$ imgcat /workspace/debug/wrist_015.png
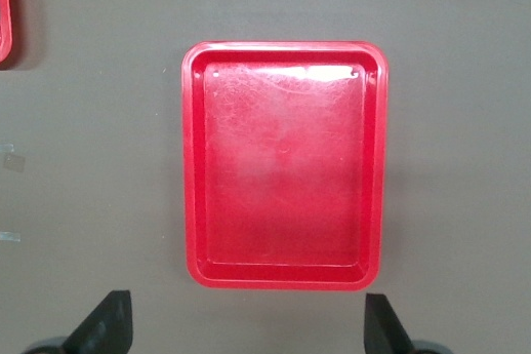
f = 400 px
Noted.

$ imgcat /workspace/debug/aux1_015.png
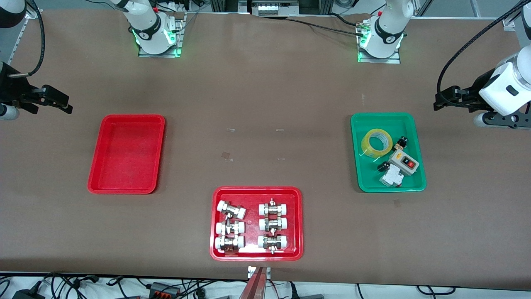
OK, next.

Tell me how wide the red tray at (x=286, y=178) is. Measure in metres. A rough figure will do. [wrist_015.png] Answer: About 0.27 metres across.
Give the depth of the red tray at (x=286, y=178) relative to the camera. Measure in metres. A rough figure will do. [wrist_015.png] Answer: Close to 0.56 metres.
